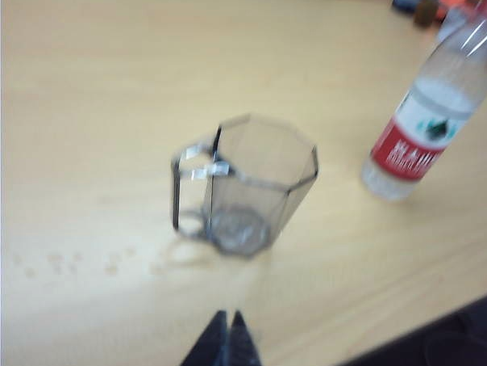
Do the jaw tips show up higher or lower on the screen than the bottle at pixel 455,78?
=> lower
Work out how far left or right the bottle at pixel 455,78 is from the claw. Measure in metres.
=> 0.179 right
